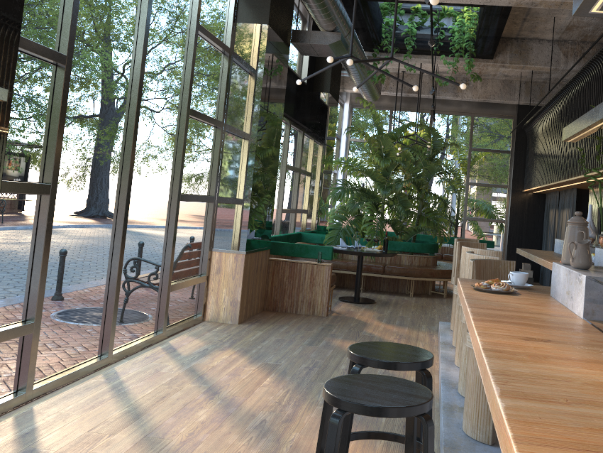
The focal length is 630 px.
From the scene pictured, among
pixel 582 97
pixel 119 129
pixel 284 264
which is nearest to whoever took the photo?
pixel 119 129

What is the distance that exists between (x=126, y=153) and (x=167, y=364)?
1.69 m

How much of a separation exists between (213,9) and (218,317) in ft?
10.7

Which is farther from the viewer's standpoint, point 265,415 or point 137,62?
point 137,62

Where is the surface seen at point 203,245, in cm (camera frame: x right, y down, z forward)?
(-103, 19, 699)

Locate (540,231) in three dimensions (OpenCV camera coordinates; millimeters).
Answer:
(5413, 128, 13872)

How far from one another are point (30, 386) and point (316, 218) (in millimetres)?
7016

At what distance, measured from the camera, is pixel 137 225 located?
5438 millimetres

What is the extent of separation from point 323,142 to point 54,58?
7.10m

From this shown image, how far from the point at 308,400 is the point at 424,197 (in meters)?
7.10

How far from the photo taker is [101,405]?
4.22 metres

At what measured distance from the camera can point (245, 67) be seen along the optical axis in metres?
6.93

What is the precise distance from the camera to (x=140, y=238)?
553cm

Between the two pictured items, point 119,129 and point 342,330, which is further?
point 342,330

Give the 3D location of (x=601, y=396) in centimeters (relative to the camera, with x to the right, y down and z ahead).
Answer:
(58, 33, 118)

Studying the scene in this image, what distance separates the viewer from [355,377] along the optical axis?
2546mm

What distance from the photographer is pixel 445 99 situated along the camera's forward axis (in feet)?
45.5

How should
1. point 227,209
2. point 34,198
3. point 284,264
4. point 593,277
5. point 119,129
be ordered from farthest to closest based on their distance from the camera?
1. point 284,264
2. point 227,209
3. point 119,129
4. point 34,198
5. point 593,277

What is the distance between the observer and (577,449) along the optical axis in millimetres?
907

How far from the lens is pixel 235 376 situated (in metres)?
5.01

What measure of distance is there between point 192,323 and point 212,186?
1.44 metres

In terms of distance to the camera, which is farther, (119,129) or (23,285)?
(119,129)

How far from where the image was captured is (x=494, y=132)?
46.8ft
